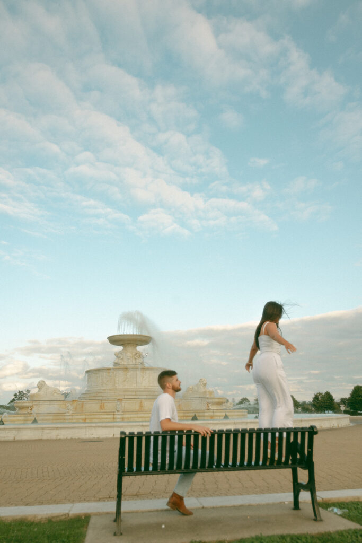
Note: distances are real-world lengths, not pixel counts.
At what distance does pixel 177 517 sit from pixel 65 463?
5823 millimetres

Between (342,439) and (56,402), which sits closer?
(342,439)

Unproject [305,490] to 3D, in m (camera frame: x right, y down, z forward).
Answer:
(1.32, 2.32, 4.72)

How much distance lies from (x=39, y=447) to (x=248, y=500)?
10.2 m

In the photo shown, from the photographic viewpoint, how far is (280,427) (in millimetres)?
4918

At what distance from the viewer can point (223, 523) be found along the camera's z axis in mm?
4516

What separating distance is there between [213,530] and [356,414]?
2306 inches

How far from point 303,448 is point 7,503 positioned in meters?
3.79

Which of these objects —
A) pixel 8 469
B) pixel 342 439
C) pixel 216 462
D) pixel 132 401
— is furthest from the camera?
pixel 132 401

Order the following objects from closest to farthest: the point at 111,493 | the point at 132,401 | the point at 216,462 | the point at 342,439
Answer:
the point at 216,462 < the point at 111,493 < the point at 342,439 < the point at 132,401

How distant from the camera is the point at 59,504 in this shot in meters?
5.31

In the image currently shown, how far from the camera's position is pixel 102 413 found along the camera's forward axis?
2209cm

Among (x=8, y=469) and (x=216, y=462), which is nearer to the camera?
(x=216, y=462)

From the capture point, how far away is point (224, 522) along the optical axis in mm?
4535

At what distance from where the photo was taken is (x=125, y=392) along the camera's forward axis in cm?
2700

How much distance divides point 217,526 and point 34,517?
76.8 inches

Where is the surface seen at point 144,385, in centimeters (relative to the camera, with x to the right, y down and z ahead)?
(-230, 728, 2830)

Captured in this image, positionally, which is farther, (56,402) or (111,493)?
(56,402)

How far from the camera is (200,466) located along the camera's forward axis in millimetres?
4500

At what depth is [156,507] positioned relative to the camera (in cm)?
510

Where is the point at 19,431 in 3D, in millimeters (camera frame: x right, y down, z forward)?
(-6166, 6136, 17000)

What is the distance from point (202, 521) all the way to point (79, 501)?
6.32 feet

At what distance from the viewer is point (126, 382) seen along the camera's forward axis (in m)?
28.3
